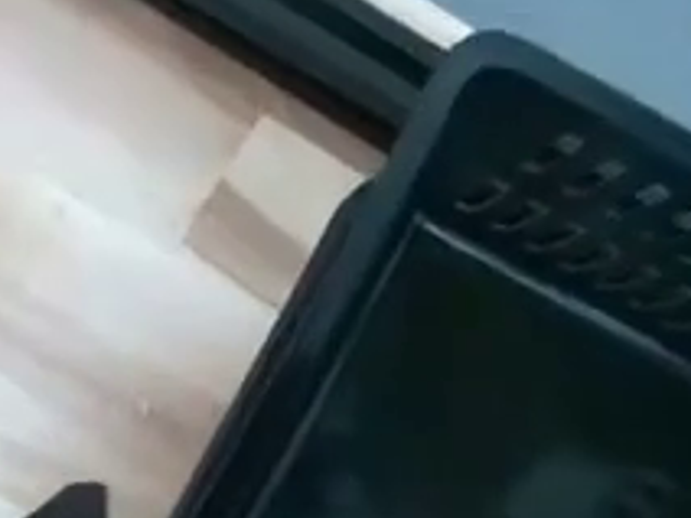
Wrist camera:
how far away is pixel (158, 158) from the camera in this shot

The depth is 244 millimeters.

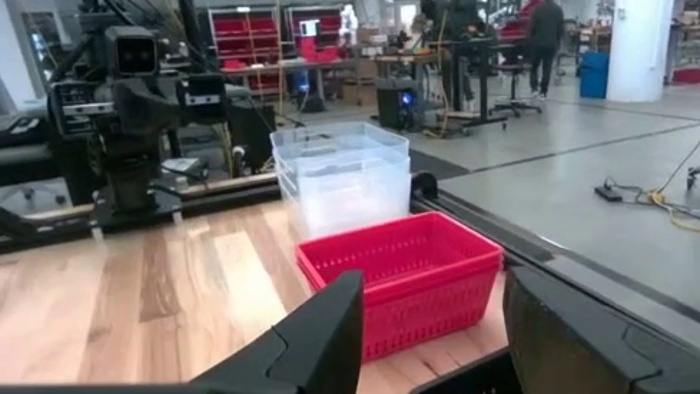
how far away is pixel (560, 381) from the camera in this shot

The depth is 78 millimeters.

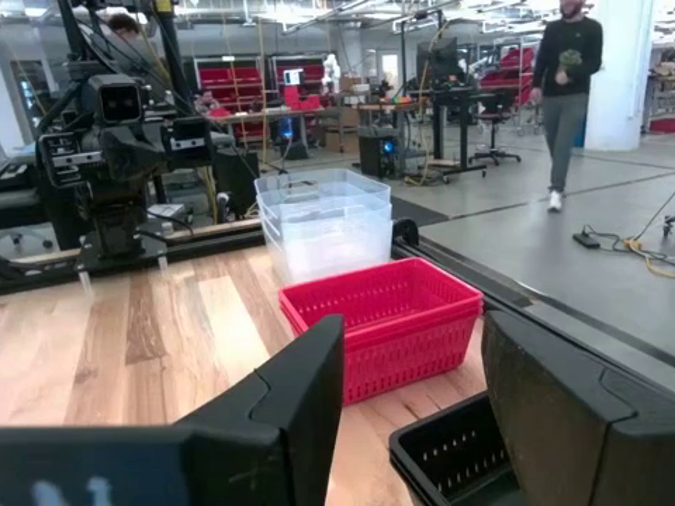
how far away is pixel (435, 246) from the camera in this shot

The depth is 3255 millimeters.

